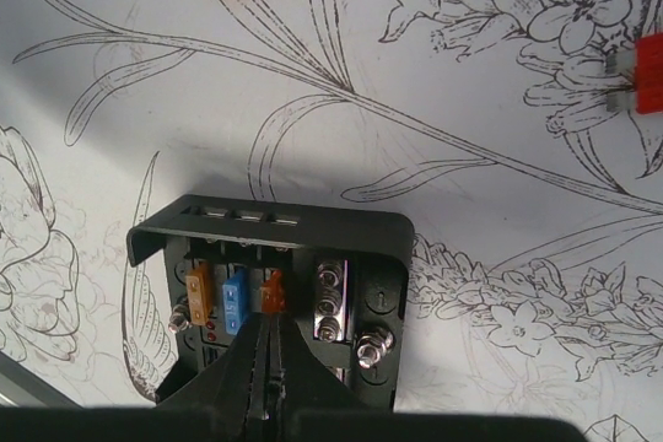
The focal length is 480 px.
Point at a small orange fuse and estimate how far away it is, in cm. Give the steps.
Position in the image: (199, 278)
Opposite edges: (196, 267), (205, 325)
Size in the image = √((205 − 196)² + (325 − 267)²) = 59 px
Real size ≈ 2.0 cm
Distance = focal length × real size / size in the image = 480 × 2.0 / 59 = 16.3 cm
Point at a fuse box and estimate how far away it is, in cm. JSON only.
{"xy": [329, 268], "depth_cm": 14.3}
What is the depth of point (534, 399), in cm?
17.2
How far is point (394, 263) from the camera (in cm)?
13.5
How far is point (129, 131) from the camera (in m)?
0.175
